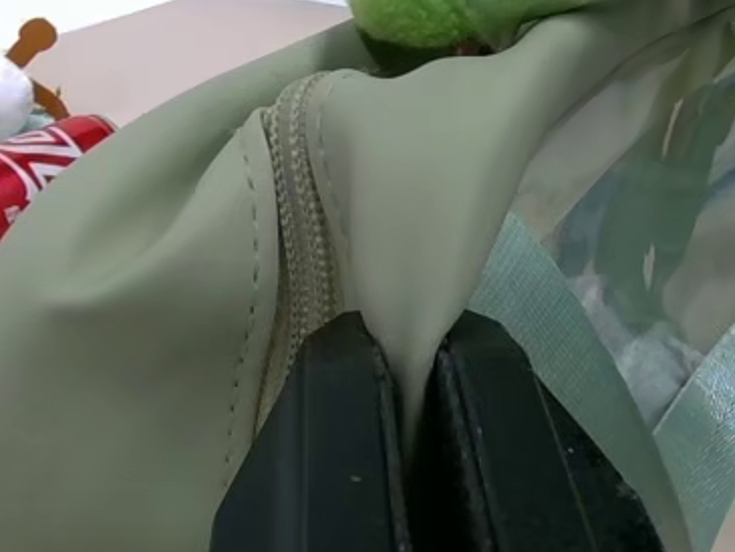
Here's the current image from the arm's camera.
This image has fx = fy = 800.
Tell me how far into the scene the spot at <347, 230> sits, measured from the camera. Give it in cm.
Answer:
10.1
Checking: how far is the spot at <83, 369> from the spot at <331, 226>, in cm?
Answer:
3.9
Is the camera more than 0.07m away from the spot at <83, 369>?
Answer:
yep
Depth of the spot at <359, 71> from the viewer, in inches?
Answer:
5.0
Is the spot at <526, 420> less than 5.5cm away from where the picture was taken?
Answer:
nope
